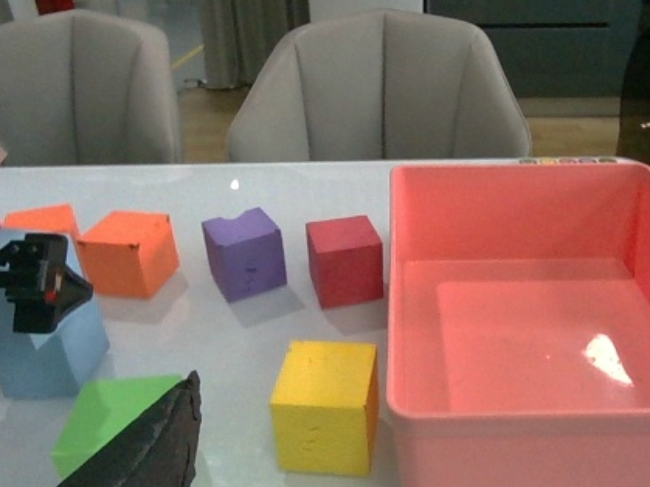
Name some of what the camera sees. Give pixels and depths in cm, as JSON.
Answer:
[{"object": "yellow cube", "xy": [326, 405], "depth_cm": 37.8}]

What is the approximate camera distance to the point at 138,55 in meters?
1.066

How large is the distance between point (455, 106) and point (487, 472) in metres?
0.789

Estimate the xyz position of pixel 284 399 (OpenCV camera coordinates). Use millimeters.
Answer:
(-24, 97, 387)

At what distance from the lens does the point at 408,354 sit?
0.510 meters

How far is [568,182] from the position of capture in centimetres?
57.5

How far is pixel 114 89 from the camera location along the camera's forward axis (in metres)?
1.078

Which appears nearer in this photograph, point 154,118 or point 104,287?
point 104,287

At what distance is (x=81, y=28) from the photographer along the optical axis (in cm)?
110.8

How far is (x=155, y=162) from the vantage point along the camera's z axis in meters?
1.044

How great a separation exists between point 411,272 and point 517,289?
10.5 centimetres

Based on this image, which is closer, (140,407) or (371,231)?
(140,407)

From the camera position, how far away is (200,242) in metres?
0.704

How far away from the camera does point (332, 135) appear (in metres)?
1.086

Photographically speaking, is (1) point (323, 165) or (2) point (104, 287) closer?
(2) point (104, 287)

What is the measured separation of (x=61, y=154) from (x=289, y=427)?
0.917 meters

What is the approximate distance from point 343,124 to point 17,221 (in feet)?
1.951

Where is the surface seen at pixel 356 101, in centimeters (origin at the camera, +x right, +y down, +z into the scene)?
(5.5, -24.6, 107.6)
